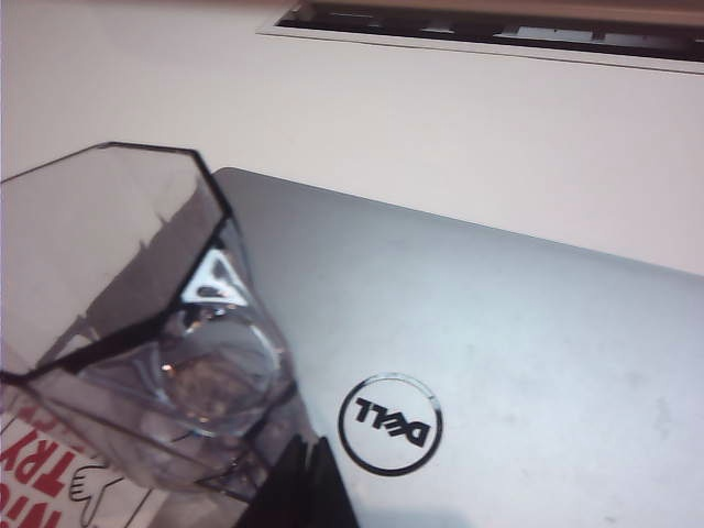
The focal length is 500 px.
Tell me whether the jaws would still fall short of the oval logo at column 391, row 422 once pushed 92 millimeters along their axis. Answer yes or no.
no

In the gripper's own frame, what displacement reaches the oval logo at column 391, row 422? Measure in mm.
20 millimeters right, 72 millimeters down, 71 millimeters forward

